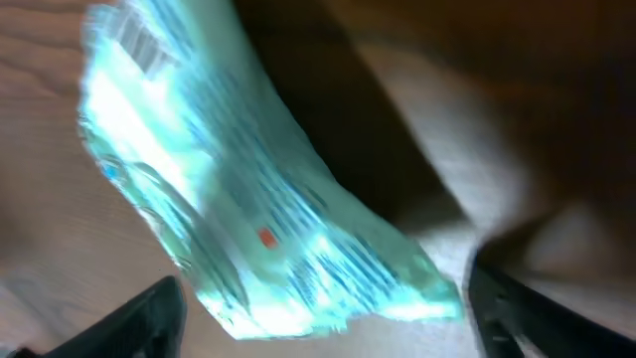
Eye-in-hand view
Can you tell if point x=552, y=27 is more than 3 centimeters away from the camera? True or false?
True.

how far point x=40, y=54 from point x=620, y=89
Measure in centimeters. Roughly is fine.
20 centimeters.

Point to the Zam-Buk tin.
No Zam-Buk tin in view.

Give the pixel coordinates of a blue-green packet.
x=249, y=200

